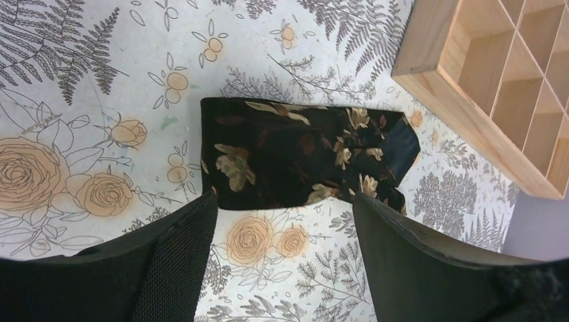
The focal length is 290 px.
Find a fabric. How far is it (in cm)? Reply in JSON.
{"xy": [291, 154], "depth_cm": 16.6}
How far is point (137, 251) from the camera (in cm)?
7.5
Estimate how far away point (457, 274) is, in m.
0.06
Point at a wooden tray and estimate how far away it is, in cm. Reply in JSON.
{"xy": [482, 62], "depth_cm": 33.8}
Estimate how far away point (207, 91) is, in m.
0.20
